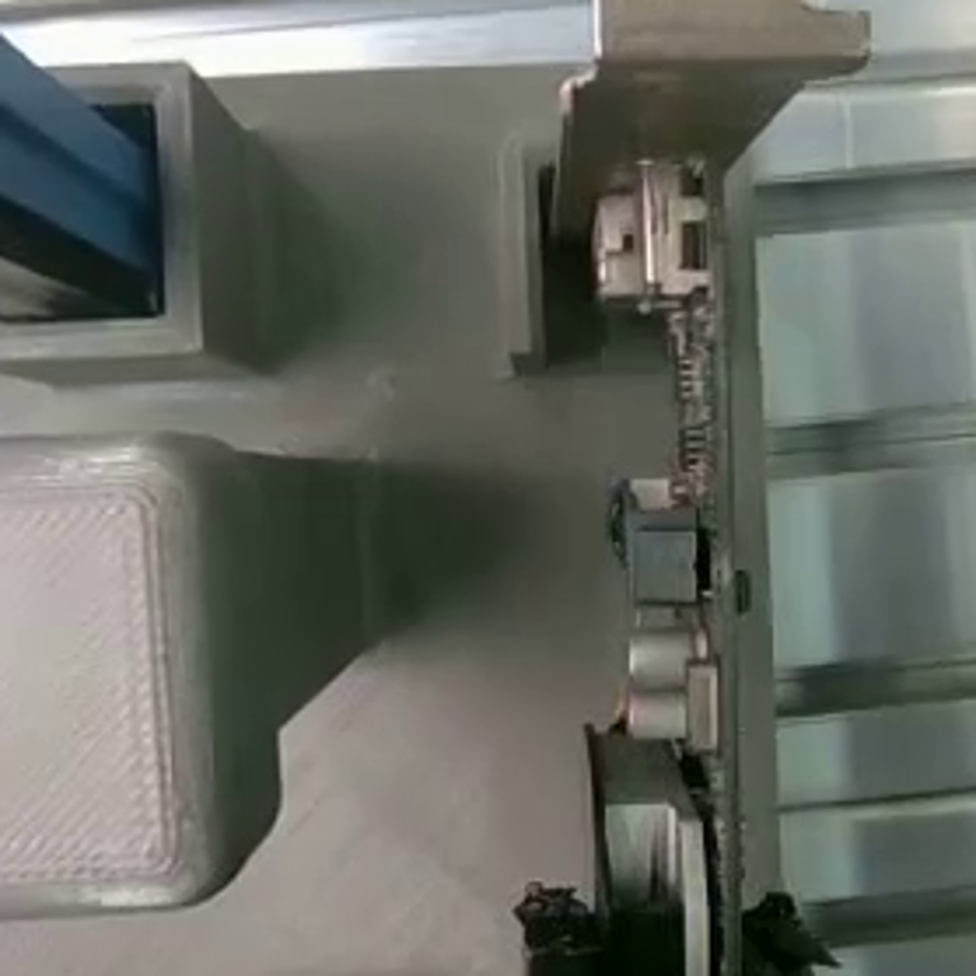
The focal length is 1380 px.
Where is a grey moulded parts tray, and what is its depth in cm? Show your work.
Location: (40, 652)
Opposite edges: (44, 437), (69, 912)
Size in the image = √((69 - 44)² + (912 - 437)²) = 476 px
Actual size ≈ 2.9 cm
Depth = focal length × actual size / size in the image = 1380 × 2.9 / 476 = 8.4 cm
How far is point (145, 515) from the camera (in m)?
0.082
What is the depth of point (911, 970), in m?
0.234
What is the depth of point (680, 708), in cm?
14.9
